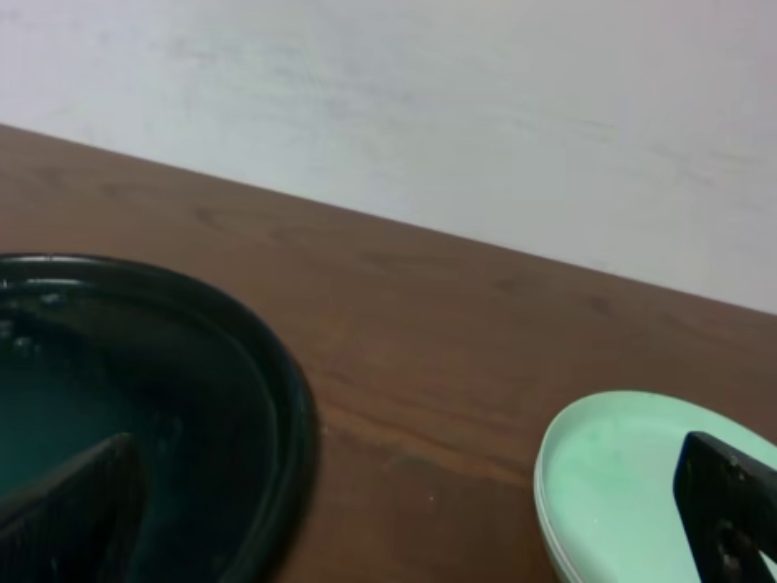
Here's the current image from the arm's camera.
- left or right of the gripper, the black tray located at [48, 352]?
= left
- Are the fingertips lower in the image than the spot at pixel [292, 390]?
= yes
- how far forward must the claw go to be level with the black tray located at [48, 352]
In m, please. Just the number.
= 0.222
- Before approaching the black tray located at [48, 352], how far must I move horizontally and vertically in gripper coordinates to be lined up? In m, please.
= left: 0.231; down: 0.113
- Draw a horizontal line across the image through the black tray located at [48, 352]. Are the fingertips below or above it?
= below
